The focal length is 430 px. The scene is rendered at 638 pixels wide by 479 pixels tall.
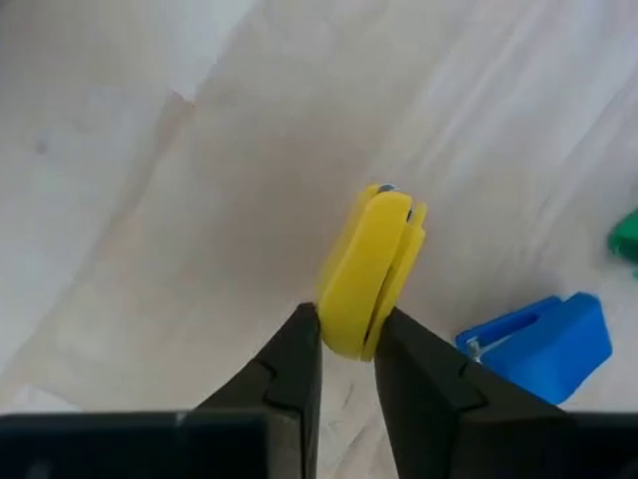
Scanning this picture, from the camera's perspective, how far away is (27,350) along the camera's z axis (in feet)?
0.387

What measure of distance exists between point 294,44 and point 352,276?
62mm

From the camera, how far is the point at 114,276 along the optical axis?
116mm

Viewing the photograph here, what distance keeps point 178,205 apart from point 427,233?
0.228 ft

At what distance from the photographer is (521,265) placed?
0.423ft

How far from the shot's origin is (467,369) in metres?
0.071

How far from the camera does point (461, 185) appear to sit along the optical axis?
4.80 inches

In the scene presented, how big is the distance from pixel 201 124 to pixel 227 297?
0.156ft

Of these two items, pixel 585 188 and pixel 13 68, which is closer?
pixel 13 68

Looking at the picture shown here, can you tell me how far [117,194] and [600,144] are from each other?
13.4 centimetres

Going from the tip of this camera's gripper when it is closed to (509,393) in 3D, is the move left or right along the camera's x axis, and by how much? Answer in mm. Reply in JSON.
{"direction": "right", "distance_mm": 21}

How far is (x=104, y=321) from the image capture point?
11.9 centimetres

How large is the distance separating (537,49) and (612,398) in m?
0.112

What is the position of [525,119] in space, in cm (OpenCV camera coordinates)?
(5.7, -3.3, 12.0)

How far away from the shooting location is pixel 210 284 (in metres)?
0.120

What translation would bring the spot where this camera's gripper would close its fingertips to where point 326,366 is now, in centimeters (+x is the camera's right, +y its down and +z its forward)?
(-0.4, 1.8, 2.0)

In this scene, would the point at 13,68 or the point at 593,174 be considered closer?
the point at 13,68

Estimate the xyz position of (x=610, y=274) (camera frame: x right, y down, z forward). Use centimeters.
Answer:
(8.9, 1.1, 13.3)

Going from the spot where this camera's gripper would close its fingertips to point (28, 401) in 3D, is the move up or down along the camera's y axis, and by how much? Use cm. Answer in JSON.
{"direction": "down", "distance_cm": 2.7}

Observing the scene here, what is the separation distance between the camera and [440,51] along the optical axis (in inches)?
4.48

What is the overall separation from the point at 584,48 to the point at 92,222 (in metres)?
0.140

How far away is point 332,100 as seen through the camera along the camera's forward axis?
0.372ft

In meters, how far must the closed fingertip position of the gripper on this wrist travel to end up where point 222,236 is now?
0.040

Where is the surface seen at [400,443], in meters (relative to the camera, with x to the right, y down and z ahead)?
(0.016, 0.039, 0.082)
